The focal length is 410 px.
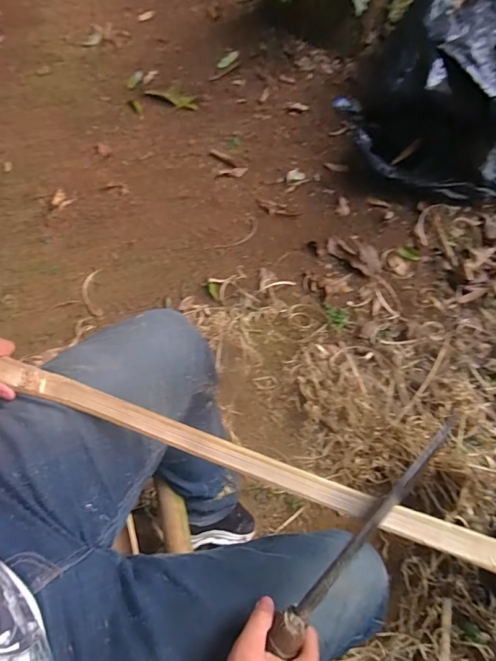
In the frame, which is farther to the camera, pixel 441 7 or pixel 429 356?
pixel 441 7

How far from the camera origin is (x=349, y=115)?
152.5 centimetres

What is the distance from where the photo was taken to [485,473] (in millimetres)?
826

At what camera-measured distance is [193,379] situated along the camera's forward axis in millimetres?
536

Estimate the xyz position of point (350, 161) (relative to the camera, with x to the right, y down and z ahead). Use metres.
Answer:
(0.347, -0.561, 1.438)

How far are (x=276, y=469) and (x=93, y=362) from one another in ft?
0.793

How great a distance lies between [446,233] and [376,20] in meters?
0.913

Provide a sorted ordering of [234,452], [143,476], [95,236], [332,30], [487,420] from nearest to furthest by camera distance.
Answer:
[234,452] < [143,476] < [487,420] < [95,236] < [332,30]

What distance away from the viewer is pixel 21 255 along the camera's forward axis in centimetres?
127.0

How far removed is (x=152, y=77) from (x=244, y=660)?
1805mm

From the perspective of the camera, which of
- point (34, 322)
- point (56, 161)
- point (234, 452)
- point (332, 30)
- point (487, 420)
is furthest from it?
point (332, 30)

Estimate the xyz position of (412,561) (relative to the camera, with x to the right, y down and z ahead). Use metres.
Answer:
(0.357, 0.504, 0.834)

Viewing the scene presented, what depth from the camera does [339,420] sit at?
99.3 cm

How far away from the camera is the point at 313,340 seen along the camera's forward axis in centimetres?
111.0

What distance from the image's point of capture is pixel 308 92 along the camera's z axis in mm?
1594

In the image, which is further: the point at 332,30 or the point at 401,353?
the point at 332,30

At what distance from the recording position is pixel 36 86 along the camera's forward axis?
1.647 m

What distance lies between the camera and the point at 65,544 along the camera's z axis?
387 millimetres

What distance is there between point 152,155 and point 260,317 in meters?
0.736

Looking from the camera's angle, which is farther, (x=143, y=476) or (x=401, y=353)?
(x=401, y=353)

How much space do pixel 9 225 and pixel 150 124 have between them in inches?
23.69

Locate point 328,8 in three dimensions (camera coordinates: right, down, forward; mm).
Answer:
(289, -1130, 1572)

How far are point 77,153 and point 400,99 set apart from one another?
105.7cm
